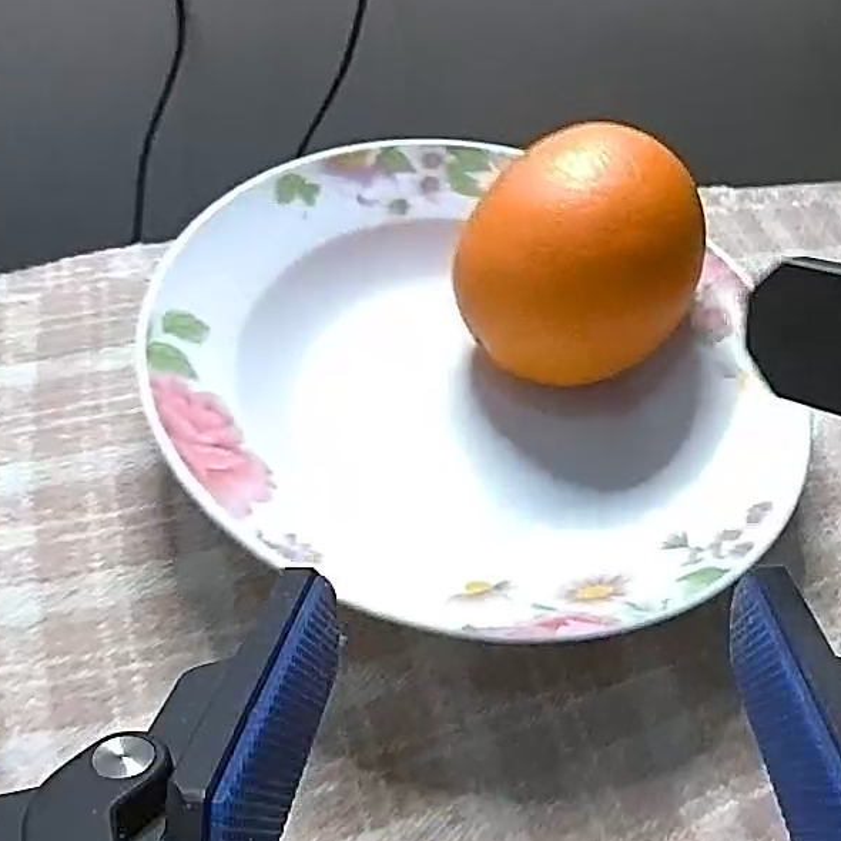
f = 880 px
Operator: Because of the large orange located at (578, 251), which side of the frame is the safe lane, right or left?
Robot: left
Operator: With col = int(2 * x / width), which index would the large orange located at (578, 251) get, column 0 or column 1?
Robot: column 1
